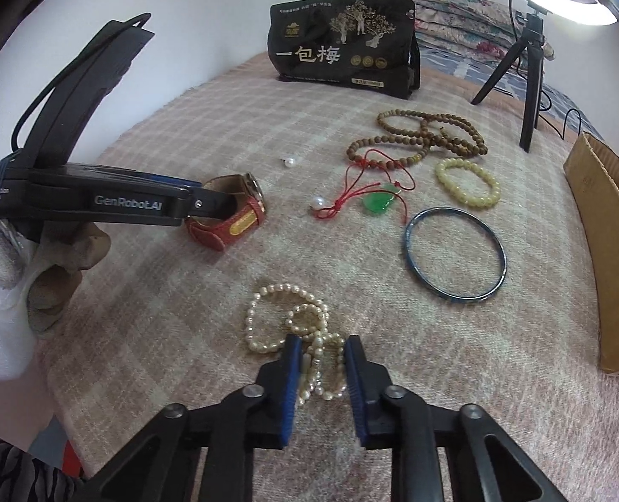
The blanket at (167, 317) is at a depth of 138 millimetres.
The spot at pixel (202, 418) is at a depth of 60 millimetres.
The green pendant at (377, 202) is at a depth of 166 millimetres.
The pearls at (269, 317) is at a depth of 130 millimetres.
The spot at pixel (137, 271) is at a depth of 163 millimetres.
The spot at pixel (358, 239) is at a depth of 153 millimetres.
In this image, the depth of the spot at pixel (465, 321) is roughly 115 millimetres.
